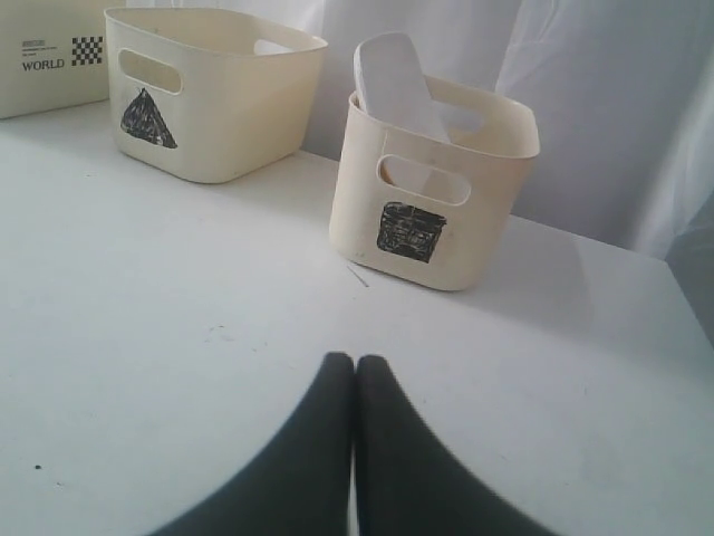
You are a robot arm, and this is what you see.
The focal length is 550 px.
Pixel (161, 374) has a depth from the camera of 36 centimetres.
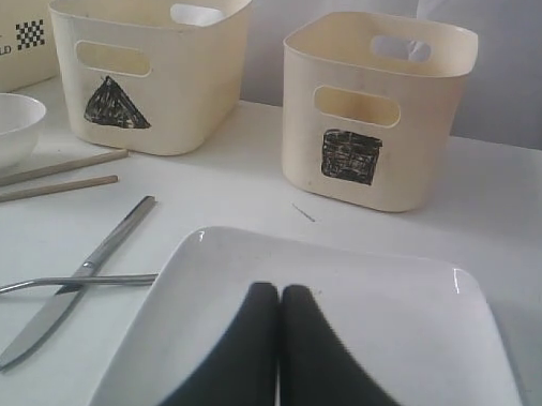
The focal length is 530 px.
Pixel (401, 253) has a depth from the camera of 46 centimetres.
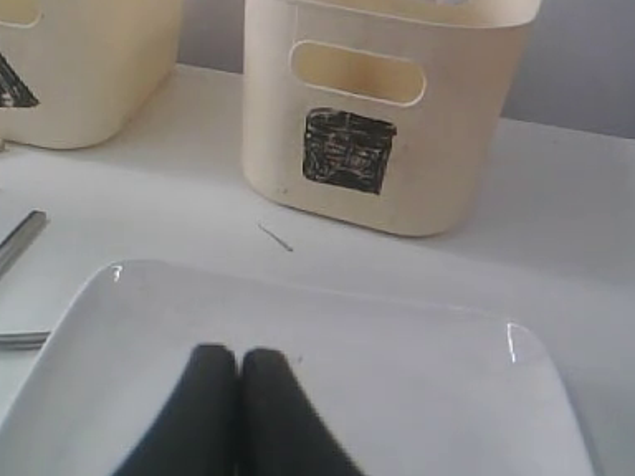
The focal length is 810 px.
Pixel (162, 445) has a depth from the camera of 9 centimetres.
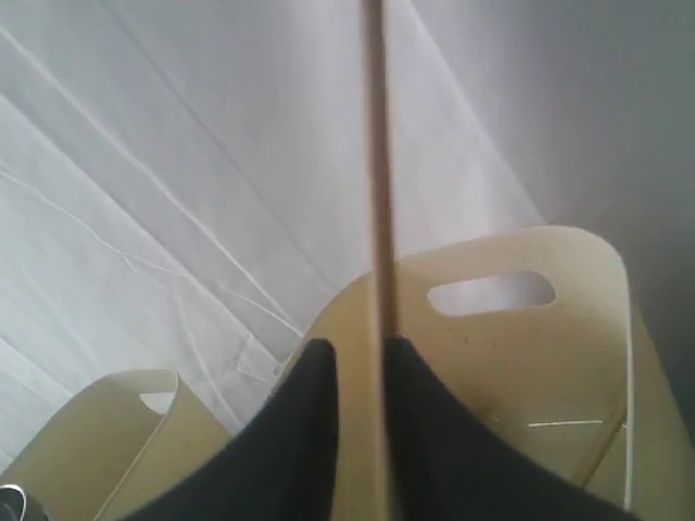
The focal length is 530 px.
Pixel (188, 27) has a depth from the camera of 31 centimetres.
